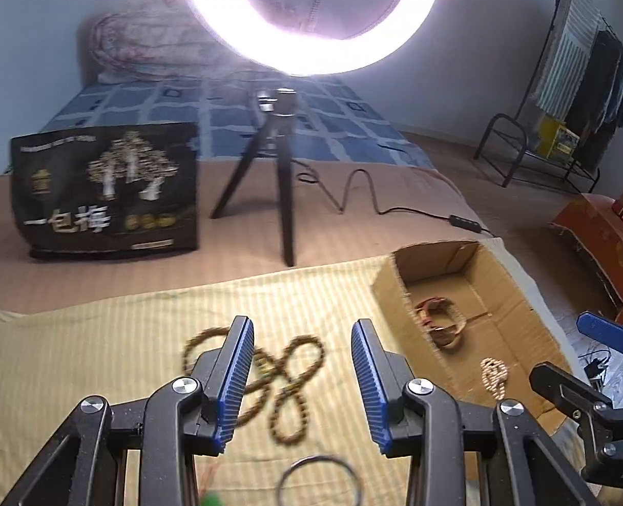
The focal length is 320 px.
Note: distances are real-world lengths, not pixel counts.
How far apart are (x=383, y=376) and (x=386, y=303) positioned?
264mm

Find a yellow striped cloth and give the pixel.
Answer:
(43,384)

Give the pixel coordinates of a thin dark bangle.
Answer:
(317, 493)

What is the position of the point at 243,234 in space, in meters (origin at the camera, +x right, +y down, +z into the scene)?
(-0.089, -0.025, 0.408)

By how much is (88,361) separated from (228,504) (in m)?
0.18

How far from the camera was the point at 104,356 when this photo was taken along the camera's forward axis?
241mm

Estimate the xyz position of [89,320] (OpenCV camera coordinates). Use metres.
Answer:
(-0.225, 0.070, 0.258)

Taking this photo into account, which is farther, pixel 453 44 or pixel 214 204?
pixel 453 44

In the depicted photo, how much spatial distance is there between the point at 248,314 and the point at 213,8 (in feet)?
0.94

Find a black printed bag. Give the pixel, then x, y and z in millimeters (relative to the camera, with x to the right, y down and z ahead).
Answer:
(105, 190), at (-221, -67, 282)

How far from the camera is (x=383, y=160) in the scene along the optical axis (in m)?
0.69

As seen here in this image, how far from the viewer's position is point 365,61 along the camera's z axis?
28.6cm

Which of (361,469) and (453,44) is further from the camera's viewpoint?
(453,44)

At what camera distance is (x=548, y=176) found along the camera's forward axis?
2.17 m

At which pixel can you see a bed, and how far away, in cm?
(351, 210), 49.3 cm

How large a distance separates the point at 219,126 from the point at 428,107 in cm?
158.4

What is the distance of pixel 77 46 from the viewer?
62.4 centimetres

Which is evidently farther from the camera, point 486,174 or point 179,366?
point 486,174

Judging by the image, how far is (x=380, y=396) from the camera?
7.5 cm

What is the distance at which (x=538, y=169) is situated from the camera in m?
2.09

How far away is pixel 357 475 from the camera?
0.22 metres
